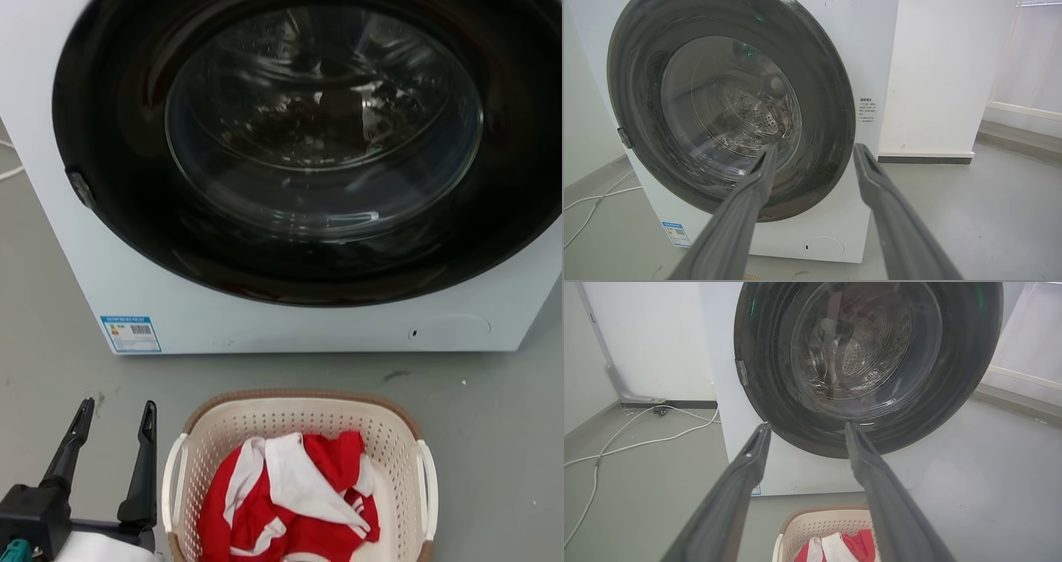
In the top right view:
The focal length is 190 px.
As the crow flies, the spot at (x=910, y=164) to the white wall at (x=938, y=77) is 48 cm.
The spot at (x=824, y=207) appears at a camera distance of 48 cm.
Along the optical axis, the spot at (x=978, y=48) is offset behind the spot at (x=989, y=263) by 22 cm.
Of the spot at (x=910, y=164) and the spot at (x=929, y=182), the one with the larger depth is the spot at (x=910, y=164).
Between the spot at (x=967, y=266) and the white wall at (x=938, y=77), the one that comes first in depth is the spot at (x=967, y=266).
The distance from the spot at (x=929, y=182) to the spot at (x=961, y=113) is 37 cm.
